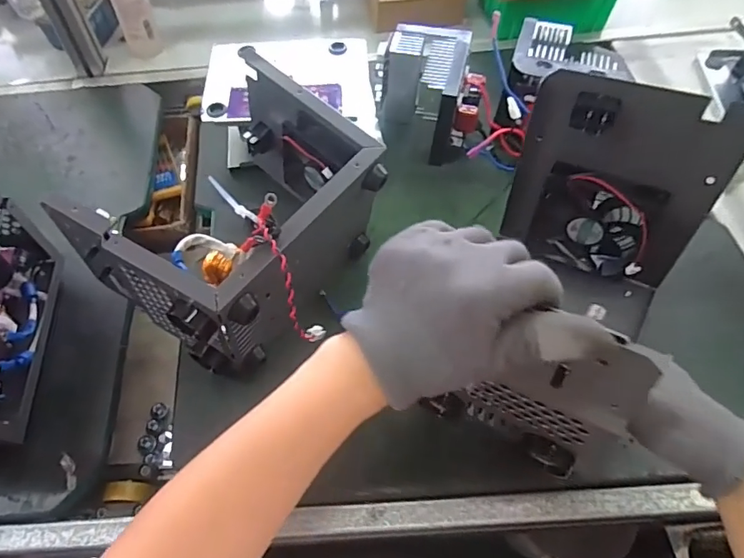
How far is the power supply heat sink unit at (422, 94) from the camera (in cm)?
59.9
